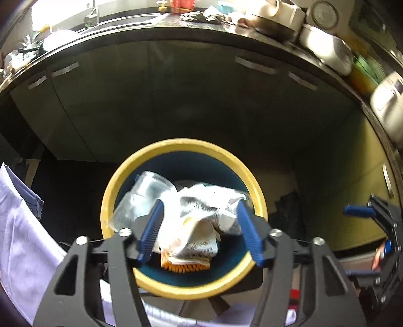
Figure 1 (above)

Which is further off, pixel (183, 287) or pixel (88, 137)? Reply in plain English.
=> The farther one is pixel (88, 137).
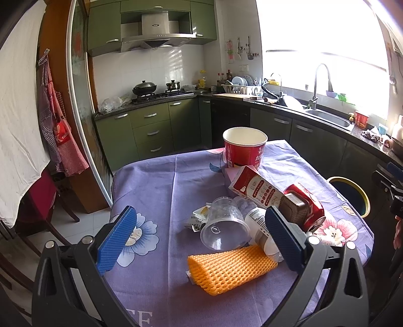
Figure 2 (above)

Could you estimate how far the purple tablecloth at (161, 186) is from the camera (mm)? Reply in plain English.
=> It's roughly 422 millimetres from the lens.
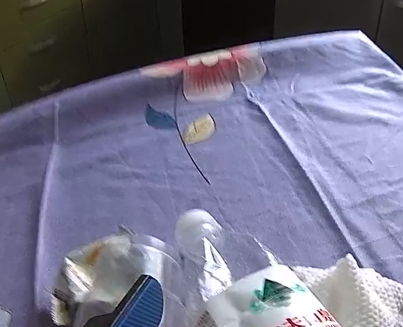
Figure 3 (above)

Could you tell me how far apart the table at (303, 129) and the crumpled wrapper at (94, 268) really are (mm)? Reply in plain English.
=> The distance is about 249 millimetres.
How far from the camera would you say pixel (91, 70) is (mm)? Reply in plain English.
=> The camera is 1760 millimetres from pixel (91, 70).
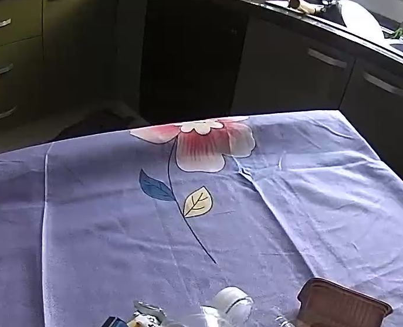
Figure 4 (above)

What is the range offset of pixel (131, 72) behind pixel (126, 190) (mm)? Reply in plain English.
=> 1359 millimetres more distance.
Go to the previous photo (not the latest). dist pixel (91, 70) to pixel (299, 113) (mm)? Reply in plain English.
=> My estimate is 1598 millimetres.
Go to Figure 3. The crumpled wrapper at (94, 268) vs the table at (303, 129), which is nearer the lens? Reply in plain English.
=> Closer: the crumpled wrapper
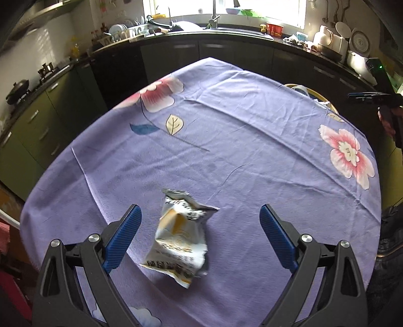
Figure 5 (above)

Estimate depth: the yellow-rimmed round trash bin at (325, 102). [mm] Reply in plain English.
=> It's 374 millimetres away.
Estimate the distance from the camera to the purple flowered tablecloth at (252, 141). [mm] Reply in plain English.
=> The depth is 215 millimetres.
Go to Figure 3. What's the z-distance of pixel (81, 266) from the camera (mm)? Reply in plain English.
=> 229 millimetres or so.
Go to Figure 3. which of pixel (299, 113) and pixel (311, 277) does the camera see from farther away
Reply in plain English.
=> My answer is pixel (299, 113).
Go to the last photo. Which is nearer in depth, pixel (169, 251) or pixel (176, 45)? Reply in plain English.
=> The nearer one is pixel (169, 251).
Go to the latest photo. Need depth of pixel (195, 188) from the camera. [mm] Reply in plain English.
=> It's about 175 millimetres away.
